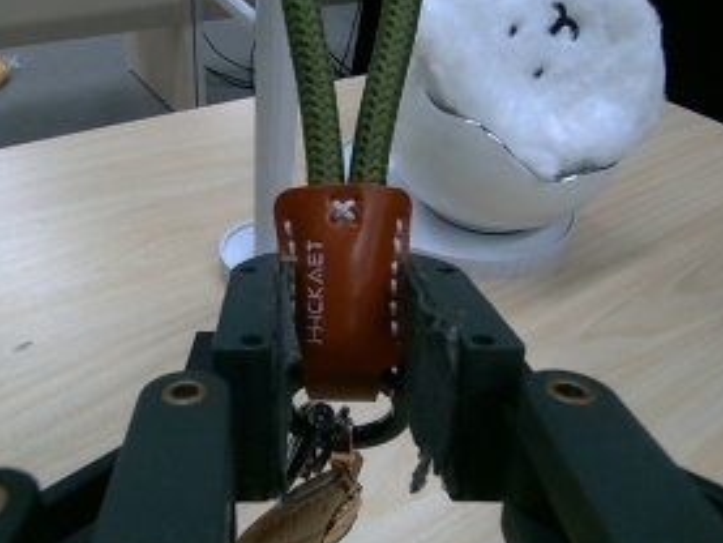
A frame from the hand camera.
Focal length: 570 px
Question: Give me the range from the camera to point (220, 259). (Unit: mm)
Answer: 308mm

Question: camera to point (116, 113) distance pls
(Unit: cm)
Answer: 170.2cm

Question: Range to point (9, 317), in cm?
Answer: 26.7cm

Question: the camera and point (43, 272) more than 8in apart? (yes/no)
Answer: yes

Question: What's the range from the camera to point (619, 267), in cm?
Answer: 37.0cm

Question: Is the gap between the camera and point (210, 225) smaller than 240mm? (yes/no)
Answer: no

